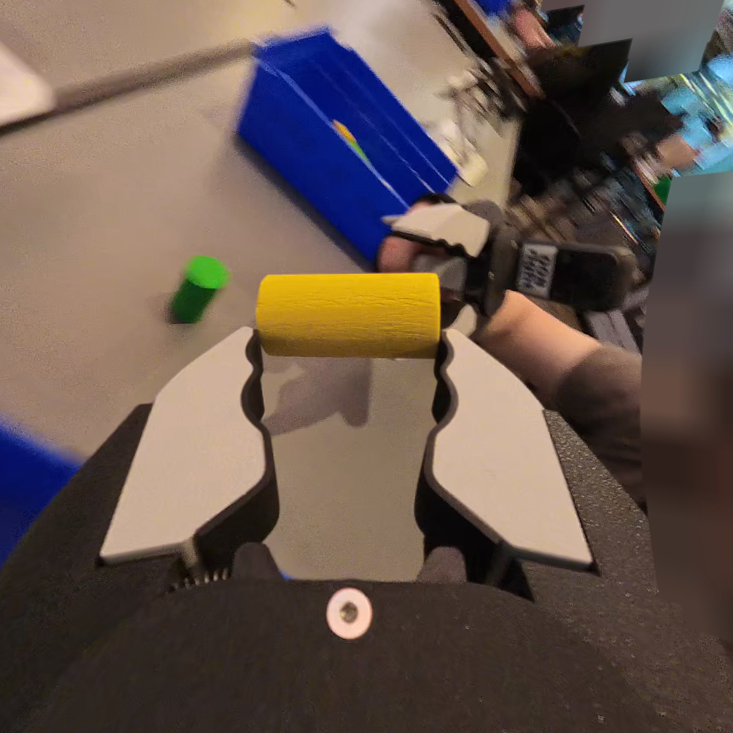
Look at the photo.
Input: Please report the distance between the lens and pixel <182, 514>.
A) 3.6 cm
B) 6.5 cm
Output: B) 6.5 cm
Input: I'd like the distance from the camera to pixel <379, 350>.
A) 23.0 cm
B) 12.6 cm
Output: B) 12.6 cm
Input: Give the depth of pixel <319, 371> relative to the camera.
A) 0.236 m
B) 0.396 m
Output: B) 0.396 m
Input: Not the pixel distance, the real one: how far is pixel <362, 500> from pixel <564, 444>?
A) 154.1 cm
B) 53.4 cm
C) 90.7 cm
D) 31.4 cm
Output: D) 31.4 cm
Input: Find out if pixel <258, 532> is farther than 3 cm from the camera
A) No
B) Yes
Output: B) Yes
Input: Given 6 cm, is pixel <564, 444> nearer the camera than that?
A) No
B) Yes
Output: A) No
